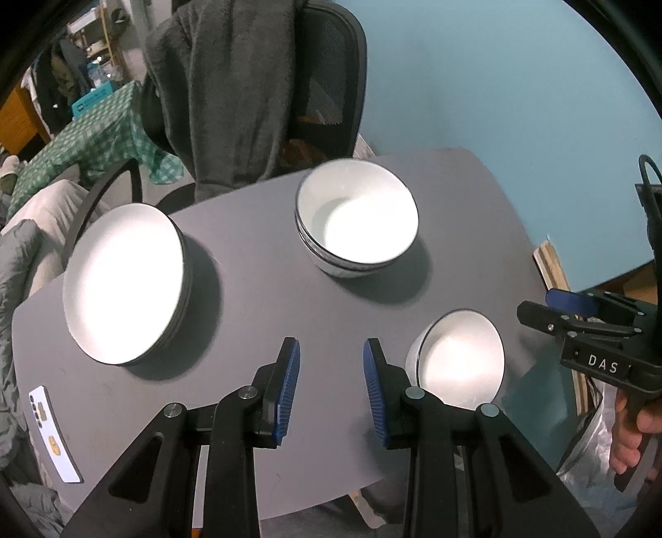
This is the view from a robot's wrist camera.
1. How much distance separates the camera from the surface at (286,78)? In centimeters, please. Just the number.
28.1
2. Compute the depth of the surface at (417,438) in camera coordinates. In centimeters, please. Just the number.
5.9
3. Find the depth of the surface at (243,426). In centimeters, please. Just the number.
6.2
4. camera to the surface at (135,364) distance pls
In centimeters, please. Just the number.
20.7
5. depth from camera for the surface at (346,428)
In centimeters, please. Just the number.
22.0
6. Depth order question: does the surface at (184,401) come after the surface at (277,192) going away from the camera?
no
